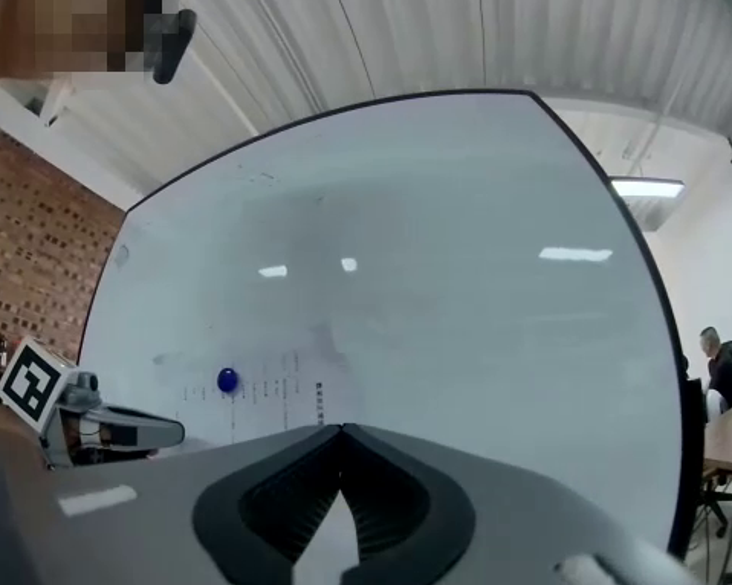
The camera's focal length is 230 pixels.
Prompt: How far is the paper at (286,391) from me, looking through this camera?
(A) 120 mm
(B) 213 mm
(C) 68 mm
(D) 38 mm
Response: (B)

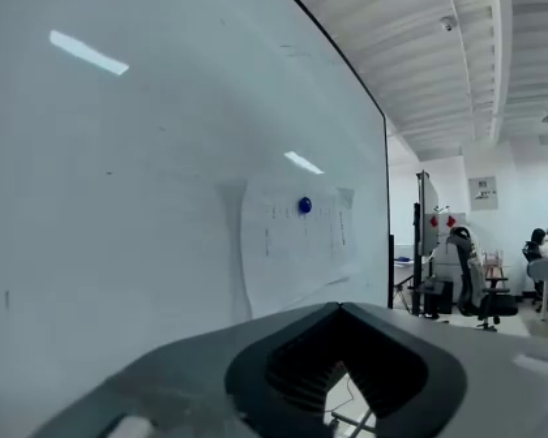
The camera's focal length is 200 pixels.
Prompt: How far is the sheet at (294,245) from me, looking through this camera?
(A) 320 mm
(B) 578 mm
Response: (A)

